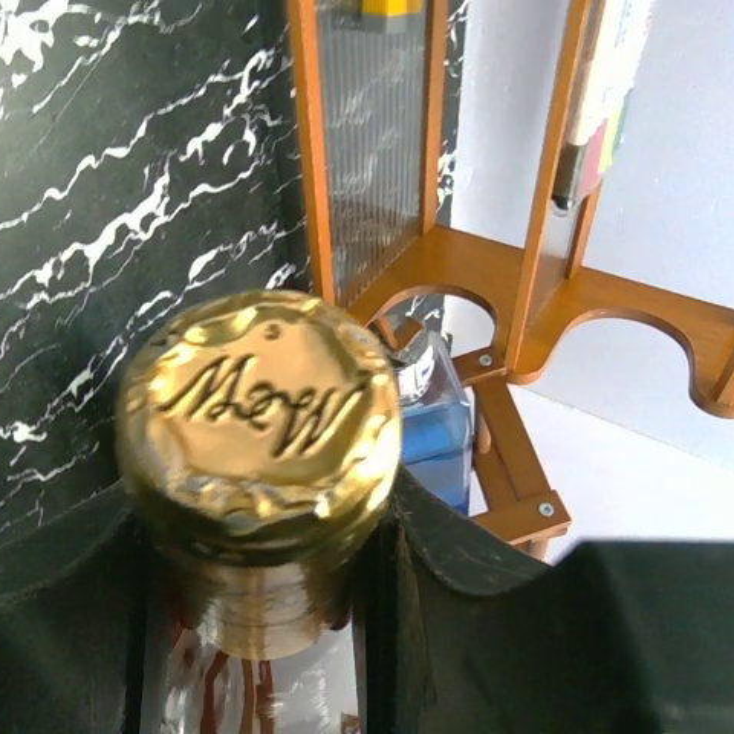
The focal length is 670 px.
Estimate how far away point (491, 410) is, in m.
0.420
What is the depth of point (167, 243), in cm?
36.3
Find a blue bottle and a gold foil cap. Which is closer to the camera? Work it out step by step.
Blue bottle: pixel (435, 401), depth ≈ 33.8 cm
Gold foil cap: pixel (260, 421), depth ≈ 7.8 cm
Comparison: 7.8 < 33.8
Closer to the camera: gold foil cap
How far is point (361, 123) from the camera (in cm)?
46.0
